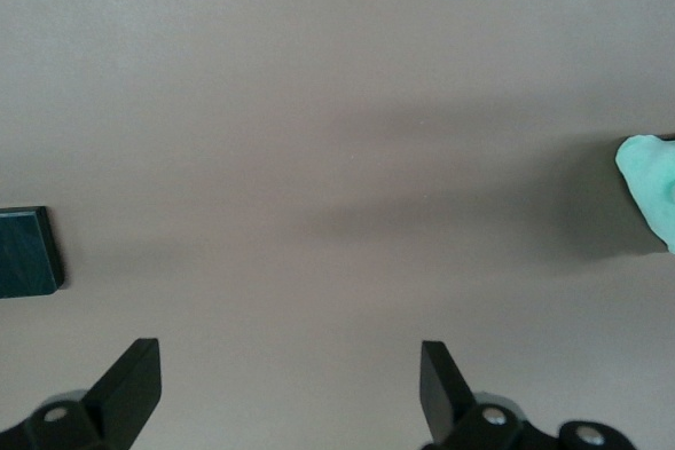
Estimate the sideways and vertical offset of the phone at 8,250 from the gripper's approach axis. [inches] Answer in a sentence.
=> Move the gripper 10.8 in left and 0.8 in down.
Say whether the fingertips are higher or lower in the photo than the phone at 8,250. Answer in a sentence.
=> The fingertips are lower in the photo.
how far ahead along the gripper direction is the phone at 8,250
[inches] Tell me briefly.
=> About 9.3 in, forward only.
